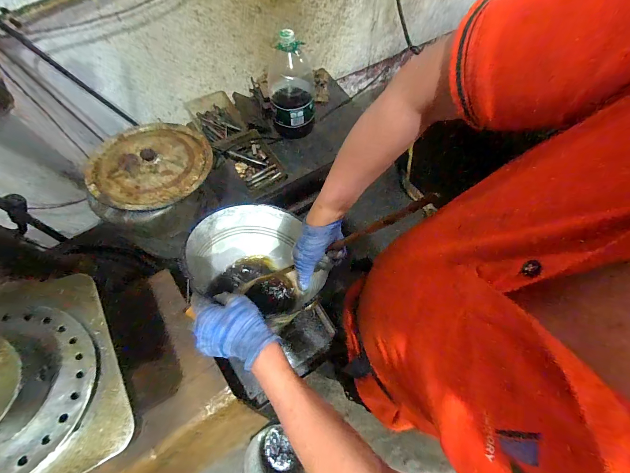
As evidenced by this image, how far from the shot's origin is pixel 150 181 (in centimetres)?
58.5

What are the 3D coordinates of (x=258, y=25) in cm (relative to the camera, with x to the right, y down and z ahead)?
(-24.1, -90.1, 117.9)

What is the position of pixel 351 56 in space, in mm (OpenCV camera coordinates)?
(208, -1022, 1565)

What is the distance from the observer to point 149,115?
3.979 feet

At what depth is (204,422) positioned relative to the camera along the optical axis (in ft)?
1.751

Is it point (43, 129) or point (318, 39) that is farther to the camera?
point (318, 39)

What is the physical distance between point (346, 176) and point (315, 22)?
1.294 metres

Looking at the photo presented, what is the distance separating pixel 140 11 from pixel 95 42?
0.586ft

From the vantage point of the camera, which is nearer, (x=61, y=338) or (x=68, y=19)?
(x=61, y=338)

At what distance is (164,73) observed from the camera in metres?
1.110

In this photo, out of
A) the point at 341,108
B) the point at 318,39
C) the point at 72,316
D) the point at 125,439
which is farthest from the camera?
the point at 318,39

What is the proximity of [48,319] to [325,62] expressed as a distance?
64.88 inches

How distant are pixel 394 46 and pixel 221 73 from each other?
1064 millimetres

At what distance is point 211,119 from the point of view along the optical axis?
1136 millimetres

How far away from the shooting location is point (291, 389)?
31.2 centimetres

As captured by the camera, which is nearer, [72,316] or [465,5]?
[72,316]

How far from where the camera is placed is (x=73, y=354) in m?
0.377

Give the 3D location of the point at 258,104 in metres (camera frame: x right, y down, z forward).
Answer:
(-0.250, -0.583, 1.212)

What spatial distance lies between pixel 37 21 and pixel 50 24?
2.7cm

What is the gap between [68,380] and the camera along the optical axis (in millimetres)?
362

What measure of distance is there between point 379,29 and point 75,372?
1.828 meters

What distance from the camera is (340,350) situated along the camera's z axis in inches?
25.99

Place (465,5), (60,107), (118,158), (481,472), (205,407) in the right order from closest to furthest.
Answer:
(481,472), (205,407), (118,158), (60,107), (465,5)
